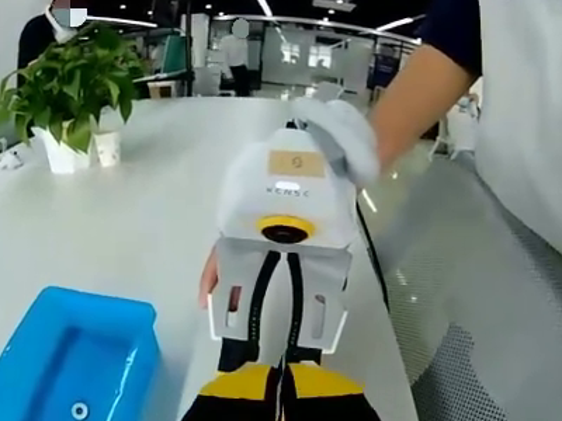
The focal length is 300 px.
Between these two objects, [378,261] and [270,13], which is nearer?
[378,261]

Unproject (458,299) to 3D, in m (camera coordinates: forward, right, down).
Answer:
(0.249, 0.179, 0.086)

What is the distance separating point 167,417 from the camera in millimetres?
172

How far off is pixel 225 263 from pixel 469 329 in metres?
0.23

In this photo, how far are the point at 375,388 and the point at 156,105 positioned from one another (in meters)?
1.55

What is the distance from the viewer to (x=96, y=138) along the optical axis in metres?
0.56

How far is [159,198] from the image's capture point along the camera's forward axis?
0.48m

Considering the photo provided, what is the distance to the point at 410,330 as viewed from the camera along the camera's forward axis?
0.914ft

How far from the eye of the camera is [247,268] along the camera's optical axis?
0.18m

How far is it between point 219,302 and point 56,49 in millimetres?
685

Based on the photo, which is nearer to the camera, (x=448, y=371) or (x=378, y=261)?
(x=448, y=371)

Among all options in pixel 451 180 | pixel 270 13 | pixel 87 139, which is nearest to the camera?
pixel 451 180

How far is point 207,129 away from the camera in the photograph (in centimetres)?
91.6

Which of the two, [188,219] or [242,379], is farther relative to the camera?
[188,219]

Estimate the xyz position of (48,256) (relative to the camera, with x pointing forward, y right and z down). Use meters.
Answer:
(0.313, -0.320, 0.056)

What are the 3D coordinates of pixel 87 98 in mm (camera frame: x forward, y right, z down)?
(476, -385, -233)

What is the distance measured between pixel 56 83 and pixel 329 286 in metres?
0.58

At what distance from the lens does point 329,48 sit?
5301 millimetres

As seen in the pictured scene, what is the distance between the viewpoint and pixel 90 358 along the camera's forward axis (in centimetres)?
20.1

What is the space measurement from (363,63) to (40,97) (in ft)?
20.19

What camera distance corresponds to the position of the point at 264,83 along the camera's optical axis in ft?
18.30

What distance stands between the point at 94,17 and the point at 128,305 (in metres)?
6.18

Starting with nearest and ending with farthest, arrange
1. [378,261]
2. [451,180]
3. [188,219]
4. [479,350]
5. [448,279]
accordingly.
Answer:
[479,350], [448,279], [451,180], [378,261], [188,219]
